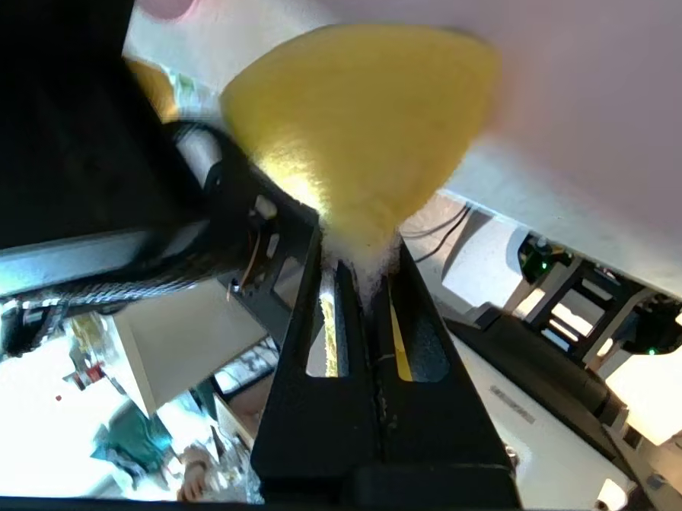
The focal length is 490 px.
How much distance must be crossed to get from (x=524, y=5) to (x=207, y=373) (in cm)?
184.2

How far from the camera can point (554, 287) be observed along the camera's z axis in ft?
3.047

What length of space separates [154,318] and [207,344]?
238 millimetres

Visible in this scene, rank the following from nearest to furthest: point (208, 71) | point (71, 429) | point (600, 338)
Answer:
point (208, 71) < point (600, 338) < point (71, 429)

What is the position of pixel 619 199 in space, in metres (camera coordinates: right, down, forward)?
(0.147, -0.030, 0.269)

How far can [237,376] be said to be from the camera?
207.9 centimetres

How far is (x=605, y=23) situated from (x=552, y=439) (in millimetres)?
303

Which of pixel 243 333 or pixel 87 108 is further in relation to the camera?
pixel 243 333

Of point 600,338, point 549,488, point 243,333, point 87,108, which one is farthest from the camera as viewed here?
point 243,333

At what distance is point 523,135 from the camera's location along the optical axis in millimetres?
289

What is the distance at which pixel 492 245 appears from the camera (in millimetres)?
1112

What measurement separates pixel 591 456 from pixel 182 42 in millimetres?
516

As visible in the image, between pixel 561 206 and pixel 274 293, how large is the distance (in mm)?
341

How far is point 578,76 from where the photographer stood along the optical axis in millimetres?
254

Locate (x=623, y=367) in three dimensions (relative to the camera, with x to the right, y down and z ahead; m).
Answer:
(0.571, 0.228, 1.033)

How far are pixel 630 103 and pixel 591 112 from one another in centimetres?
1.8

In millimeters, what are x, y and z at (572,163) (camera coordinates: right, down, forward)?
(126, -51, 277)

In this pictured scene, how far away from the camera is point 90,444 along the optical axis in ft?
11.685

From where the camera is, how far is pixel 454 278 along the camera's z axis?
1.216m

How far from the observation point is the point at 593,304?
92.9 centimetres

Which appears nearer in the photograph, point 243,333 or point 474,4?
point 474,4

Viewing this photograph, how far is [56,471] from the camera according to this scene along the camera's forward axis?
3.394m

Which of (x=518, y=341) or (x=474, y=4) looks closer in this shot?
(x=474, y=4)
